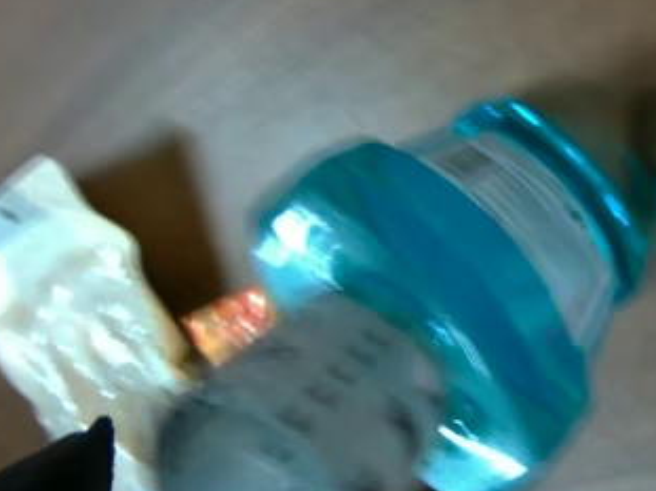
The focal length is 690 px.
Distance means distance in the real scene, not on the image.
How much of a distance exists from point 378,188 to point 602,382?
0.157 metres

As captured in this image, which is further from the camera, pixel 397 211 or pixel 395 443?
pixel 397 211

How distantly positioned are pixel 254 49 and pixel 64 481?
21.3 cm

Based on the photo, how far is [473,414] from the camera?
0.367 ft

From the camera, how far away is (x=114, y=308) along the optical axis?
324 mm

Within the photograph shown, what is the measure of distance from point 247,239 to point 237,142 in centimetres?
4.2

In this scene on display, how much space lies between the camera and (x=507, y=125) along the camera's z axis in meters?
0.197

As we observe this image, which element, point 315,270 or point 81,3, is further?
point 81,3

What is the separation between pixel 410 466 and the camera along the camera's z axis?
0.095 meters

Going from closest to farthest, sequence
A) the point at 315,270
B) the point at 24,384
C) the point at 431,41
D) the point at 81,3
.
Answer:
the point at 315,270 → the point at 431,41 → the point at 81,3 → the point at 24,384

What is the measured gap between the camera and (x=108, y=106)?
32.7 cm

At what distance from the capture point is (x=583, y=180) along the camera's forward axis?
194 mm

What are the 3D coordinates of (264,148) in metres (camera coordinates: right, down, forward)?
(-0.025, -0.040, 0.287)

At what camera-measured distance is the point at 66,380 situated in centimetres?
34.6

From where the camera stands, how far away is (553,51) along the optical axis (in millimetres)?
213

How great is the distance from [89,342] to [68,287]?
0.089ft

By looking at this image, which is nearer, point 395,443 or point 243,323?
point 395,443

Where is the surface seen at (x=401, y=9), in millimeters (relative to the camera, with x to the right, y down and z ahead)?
(26, -84, 237)

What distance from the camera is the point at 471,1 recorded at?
8.78 inches

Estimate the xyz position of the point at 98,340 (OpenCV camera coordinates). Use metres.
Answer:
(-0.103, 0.043, 0.335)

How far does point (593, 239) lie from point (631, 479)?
0.115 m

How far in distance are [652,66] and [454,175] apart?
0.103 metres

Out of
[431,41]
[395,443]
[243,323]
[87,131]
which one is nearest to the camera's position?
[395,443]
